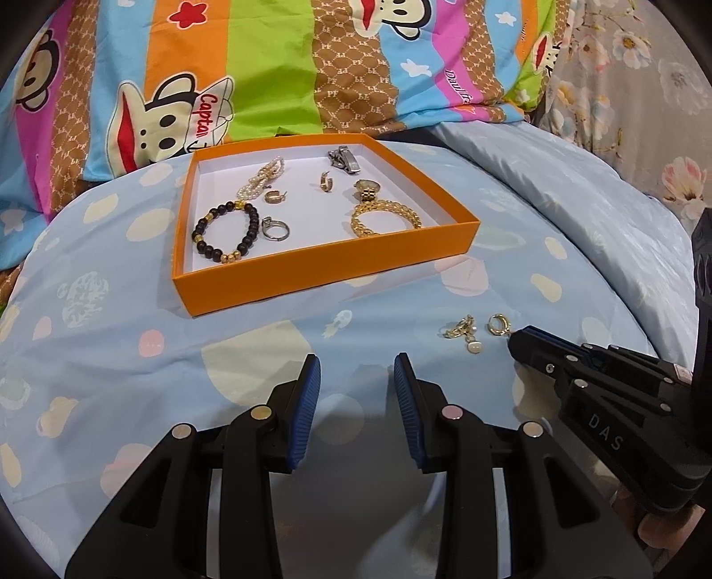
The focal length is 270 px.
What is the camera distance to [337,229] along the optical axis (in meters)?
0.21

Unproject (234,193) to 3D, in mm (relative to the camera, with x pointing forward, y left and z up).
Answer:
(227, 113, 89)

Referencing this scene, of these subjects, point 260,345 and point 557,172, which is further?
point 557,172

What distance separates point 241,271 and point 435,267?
0.13m

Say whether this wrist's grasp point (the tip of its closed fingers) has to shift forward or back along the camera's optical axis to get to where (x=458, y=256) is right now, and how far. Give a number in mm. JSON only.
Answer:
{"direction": "forward", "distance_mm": 72}

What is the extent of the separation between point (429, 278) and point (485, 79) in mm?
654

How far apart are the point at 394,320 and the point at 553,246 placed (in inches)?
8.90

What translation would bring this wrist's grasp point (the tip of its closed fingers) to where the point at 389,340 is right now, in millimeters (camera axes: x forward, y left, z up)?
(15, -18, 8)

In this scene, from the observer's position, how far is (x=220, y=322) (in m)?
0.14

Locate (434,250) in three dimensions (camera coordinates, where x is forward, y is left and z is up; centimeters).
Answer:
(18.8, -5.6, 2.8)

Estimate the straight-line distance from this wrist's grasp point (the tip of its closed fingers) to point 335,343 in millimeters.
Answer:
15

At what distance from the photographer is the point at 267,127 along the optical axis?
0.35 metres

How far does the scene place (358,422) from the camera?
0.376 ft

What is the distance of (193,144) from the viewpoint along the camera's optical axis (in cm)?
29.8

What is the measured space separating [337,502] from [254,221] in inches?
7.34

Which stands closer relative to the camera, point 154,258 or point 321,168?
point 154,258

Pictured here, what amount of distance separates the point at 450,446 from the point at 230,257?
0.16 m

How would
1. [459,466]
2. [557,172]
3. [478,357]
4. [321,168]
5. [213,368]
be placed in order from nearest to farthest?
1. [459,466]
2. [213,368]
3. [478,357]
4. [321,168]
5. [557,172]

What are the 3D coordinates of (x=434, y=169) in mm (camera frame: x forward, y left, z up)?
(325, -103, 158)

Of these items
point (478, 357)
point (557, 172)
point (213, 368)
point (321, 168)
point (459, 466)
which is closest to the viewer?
point (459, 466)

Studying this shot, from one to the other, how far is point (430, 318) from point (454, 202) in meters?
0.11

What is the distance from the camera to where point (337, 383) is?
0.413 ft

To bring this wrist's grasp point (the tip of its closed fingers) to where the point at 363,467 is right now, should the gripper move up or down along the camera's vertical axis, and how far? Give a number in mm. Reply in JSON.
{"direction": "down", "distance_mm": 42}

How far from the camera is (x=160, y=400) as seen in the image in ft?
0.34

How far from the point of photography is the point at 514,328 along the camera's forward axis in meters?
0.16

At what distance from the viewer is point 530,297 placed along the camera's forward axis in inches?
7.24

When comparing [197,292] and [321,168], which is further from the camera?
[321,168]
